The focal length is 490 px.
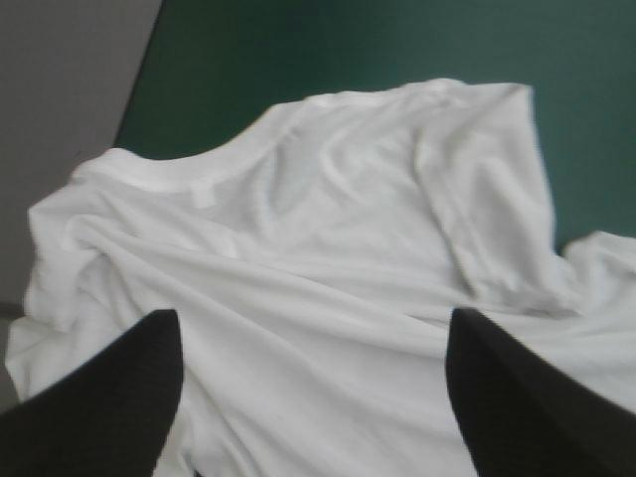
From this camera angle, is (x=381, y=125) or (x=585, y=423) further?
(x=381, y=125)

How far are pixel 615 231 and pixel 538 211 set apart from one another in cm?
5.9

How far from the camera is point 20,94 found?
387mm

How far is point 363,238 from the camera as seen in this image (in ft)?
1.126

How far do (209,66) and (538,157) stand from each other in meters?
0.260

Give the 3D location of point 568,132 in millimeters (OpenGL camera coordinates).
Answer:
(195, 62, -380)

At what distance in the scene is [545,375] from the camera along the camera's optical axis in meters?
0.087

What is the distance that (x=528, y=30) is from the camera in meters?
0.398

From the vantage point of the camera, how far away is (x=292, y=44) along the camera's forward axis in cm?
39.1

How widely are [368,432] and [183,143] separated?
0.787 ft

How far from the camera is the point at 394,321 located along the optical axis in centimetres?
32.3

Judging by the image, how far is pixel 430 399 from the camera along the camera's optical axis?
0.314 meters

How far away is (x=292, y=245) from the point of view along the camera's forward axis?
0.335 metres

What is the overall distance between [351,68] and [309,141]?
0.251 feet

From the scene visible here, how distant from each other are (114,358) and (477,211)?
30.9cm

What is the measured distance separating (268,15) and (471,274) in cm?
25.5

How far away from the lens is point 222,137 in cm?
37.3

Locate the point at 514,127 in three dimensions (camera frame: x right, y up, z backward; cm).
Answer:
(15.1, 6.5, -37.3)

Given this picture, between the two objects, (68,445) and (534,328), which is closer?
(68,445)

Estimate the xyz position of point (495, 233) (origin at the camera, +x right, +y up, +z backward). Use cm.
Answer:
(12.8, -1.3, -34.8)

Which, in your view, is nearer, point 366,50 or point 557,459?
point 557,459
